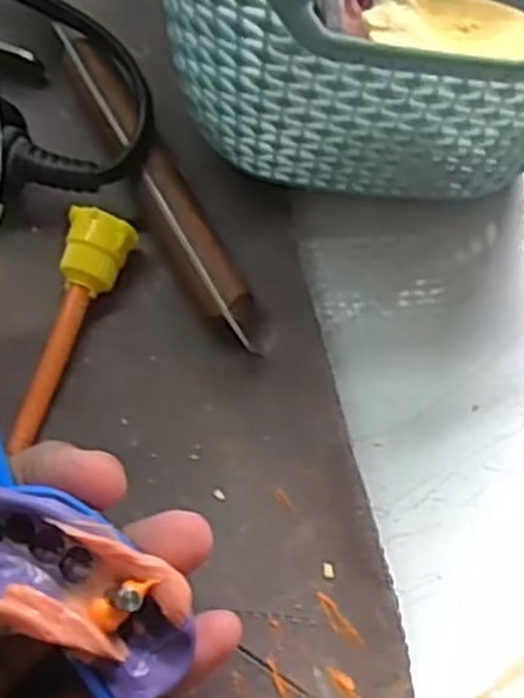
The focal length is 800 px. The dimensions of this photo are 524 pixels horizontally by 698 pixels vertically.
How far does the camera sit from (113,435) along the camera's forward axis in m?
0.22

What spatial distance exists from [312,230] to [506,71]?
0.08 meters

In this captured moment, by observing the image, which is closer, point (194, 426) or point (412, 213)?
point (194, 426)

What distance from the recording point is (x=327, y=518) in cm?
20.8

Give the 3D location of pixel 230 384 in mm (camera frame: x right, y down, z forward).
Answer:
(-8, 11, 228)

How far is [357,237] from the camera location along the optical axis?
24.6cm

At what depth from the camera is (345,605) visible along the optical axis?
0.656 ft

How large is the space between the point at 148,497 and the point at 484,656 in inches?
3.91

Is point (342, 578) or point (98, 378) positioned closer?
point (342, 578)

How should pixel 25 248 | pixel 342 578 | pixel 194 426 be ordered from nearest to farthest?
pixel 342 578, pixel 194 426, pixel 25 248

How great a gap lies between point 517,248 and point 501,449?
0.203ft

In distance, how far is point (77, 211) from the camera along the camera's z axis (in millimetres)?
231

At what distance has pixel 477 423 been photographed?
22.4 cm

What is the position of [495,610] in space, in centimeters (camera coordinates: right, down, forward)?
(6.3, 7.0, 20.2)

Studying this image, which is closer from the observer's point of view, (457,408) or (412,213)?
(457,408)

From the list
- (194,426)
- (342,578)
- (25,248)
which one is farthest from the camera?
(25,248)

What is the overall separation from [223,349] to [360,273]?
4.7 cm

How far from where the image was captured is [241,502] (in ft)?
0.70

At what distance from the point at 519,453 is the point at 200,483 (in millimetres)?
90

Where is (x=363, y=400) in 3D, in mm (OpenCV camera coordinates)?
(29, 15, 227)

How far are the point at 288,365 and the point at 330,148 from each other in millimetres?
55

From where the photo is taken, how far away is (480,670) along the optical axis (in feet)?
0.64

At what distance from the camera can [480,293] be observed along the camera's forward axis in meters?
0.24
